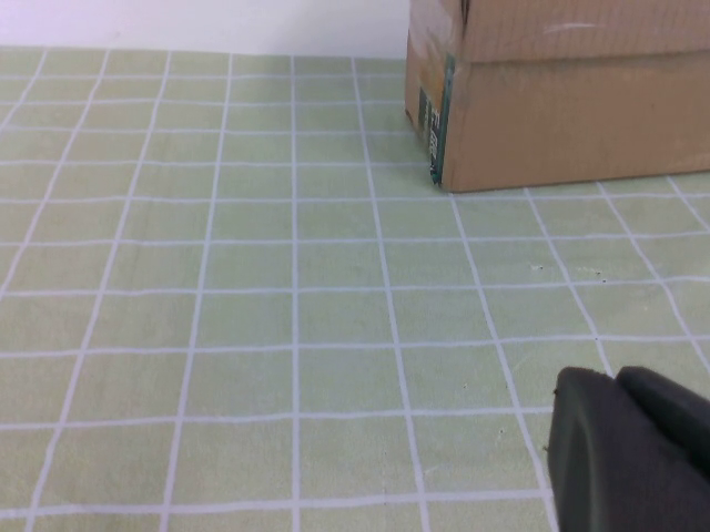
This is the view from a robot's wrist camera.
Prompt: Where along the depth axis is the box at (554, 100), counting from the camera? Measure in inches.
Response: approximately 15.0 inches

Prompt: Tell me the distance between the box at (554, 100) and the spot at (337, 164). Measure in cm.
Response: approximately 13.8 centimeters

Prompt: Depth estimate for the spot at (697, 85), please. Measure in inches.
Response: approximately 15.3 inches

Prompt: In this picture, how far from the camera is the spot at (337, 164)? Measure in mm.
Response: approximately 440 millimeters

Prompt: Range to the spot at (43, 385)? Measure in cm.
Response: approximately 29.9 centimeters

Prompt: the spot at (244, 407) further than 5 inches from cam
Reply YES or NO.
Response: YES

